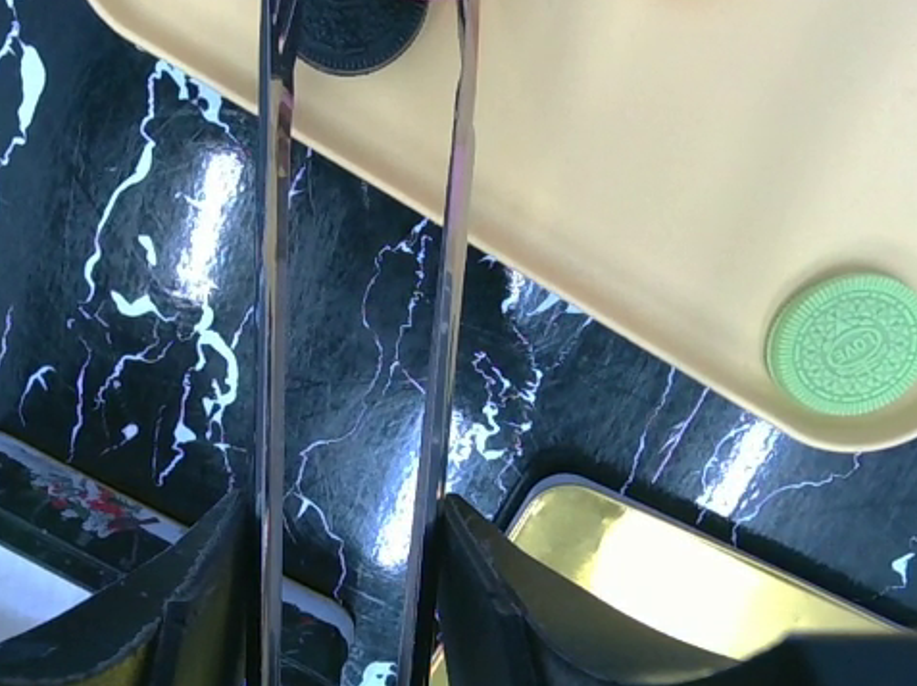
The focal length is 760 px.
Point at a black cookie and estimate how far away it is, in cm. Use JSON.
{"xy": [358, 25], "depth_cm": 21.5}
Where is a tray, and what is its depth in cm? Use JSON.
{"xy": [700, 150], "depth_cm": 22.2}
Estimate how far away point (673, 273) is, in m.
0.235
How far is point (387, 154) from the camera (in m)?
0.233
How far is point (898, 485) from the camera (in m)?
0.250
